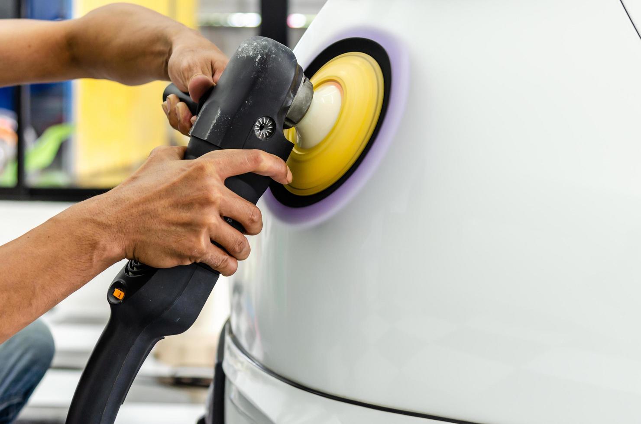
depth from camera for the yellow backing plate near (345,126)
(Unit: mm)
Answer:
It's roughly 851 mm from the lens.
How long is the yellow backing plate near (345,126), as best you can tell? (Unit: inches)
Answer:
Best guess, 6 in.
